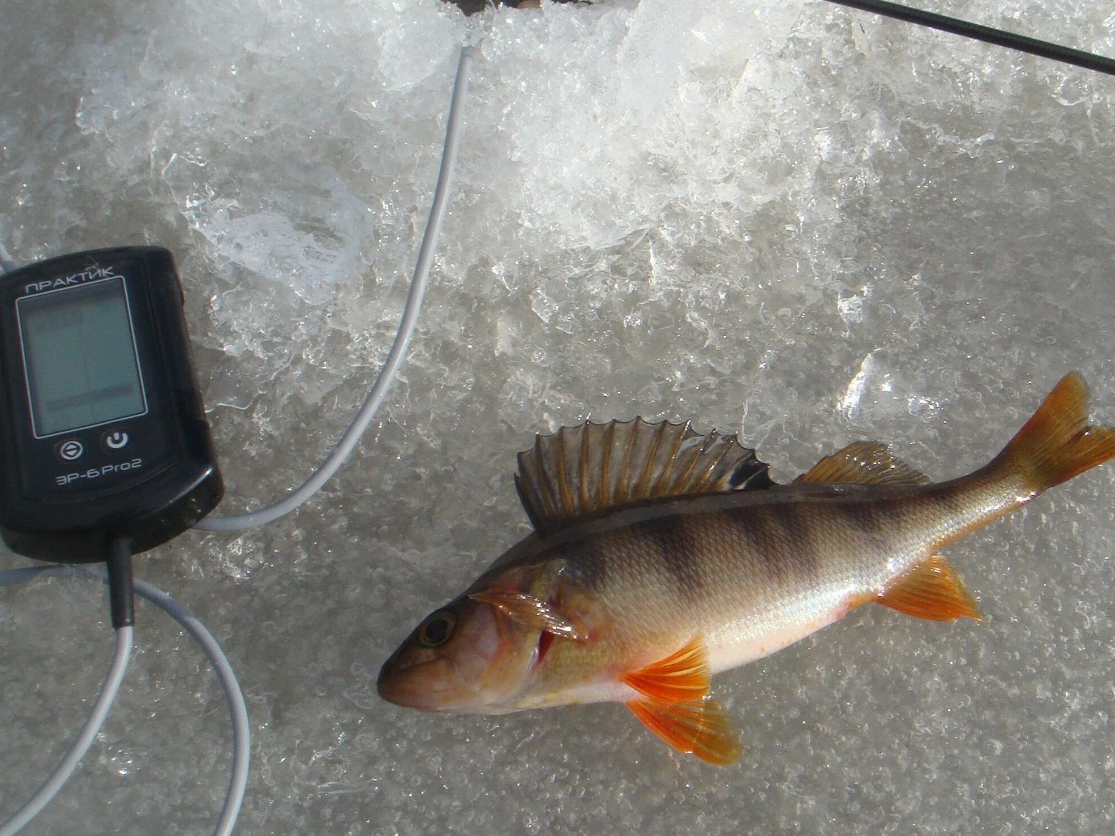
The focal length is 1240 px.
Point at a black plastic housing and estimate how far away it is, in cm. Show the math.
Position in the image: (97, 457)
Edge pixels: (80, 256), (103, 555)
Apparent span = sqrt((103 - 80)^2 + (555 - 256)^2) = 300 px
Physical span ≈ 9.4 cm
Distance from the camera = focal length * physical span / apparent span = 1240 * 9.4 / 300 = 38.9 cm
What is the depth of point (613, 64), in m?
0.455
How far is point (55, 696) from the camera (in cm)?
40.5
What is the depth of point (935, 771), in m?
0.392
